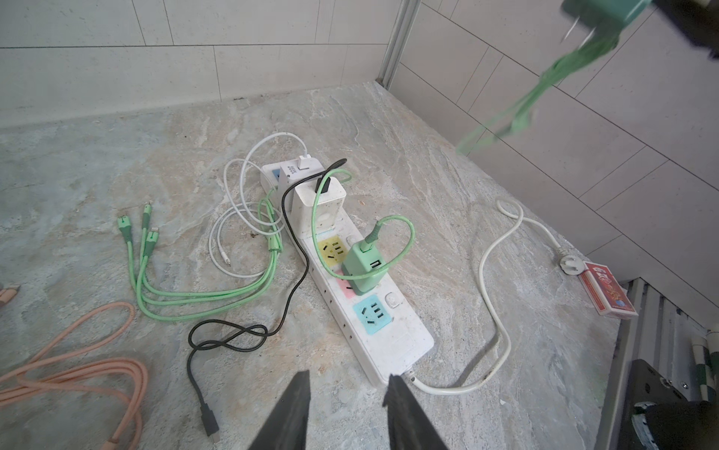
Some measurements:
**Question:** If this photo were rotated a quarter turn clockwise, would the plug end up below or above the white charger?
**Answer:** below

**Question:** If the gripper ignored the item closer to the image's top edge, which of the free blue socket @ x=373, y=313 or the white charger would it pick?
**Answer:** the free blue socket

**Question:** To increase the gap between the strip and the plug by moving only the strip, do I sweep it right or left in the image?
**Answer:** left

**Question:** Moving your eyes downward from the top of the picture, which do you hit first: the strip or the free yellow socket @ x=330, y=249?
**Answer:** the free yellow socket

